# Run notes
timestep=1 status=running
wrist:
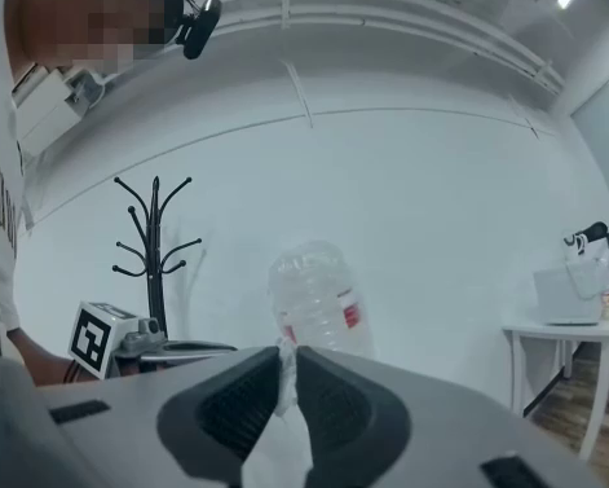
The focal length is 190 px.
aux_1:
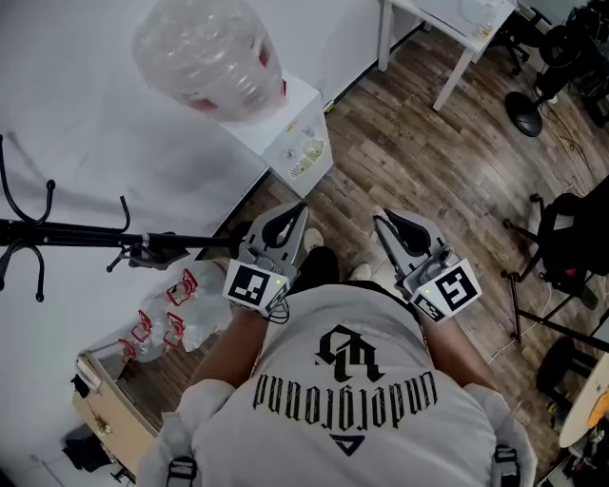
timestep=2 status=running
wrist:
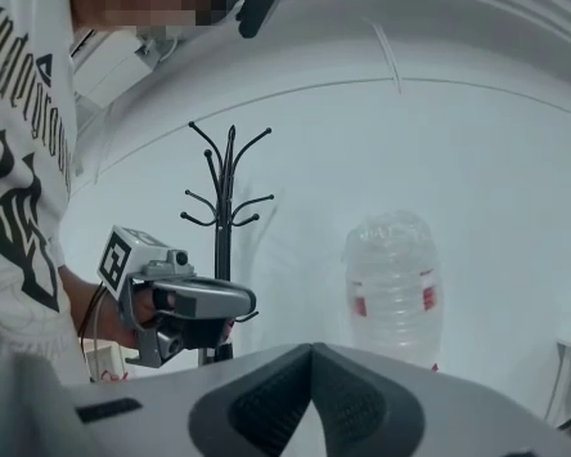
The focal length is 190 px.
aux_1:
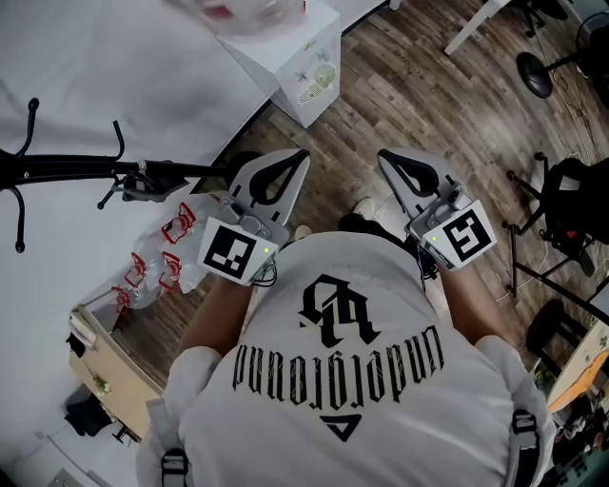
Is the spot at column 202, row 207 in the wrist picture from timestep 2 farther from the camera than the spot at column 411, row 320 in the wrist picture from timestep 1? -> yes
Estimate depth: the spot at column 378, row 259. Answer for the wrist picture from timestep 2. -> around 463 millimetres
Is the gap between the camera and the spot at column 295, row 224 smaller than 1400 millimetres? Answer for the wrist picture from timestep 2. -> yes
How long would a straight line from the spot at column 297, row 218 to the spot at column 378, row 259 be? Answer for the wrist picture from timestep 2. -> around 433 millimetres
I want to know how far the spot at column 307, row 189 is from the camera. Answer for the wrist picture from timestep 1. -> around 918 millimetres
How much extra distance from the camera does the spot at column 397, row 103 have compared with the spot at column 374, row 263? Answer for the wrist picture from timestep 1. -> around 290 millimetres
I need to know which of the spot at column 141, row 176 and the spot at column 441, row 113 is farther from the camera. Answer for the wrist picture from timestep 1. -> the spot at column 441, row 113
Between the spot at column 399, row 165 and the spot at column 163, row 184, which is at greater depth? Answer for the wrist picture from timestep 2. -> the spot at column 163, row 184
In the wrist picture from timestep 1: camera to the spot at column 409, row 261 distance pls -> around 850 millimetres
